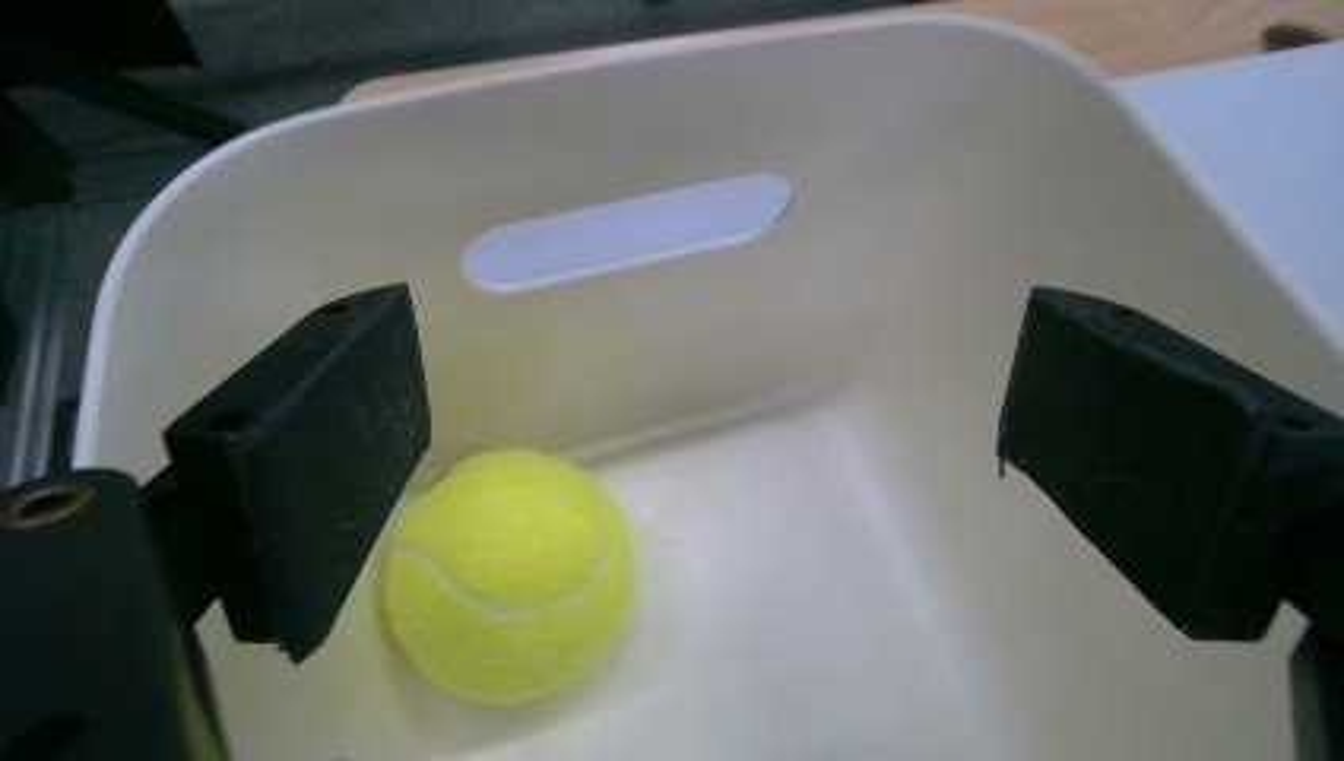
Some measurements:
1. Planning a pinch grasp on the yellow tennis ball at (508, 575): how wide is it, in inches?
2.7 in
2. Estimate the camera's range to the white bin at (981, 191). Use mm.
It's 165 mm away.
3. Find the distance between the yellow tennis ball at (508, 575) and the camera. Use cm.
It's about 17.9 cm away.
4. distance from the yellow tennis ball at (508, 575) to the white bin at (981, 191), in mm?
Approximately 152 mm.
